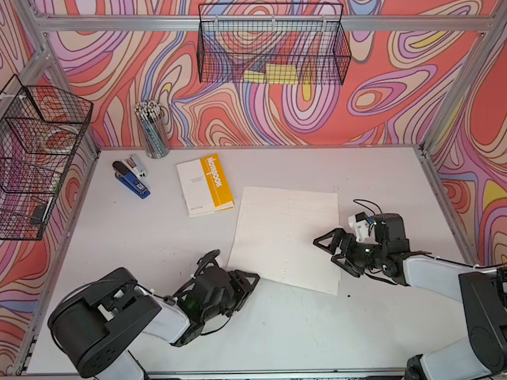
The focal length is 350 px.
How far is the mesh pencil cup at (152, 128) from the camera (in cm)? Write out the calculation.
Endpoints: (147, 99), (158, 158)
Real span ~ 20.0 cm
Apparent span = sqrt((158 - 147)**2 + (158 - 99)**2) = 60 px
Distance = focal length * real span / apparent span = 350 * 20.0 / 60 = 116.7 cm
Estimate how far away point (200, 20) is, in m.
0.878
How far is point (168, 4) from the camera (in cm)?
89.6
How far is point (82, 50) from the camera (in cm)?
97.7
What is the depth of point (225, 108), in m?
1.143
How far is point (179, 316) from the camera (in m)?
0.637
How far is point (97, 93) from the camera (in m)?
1.087
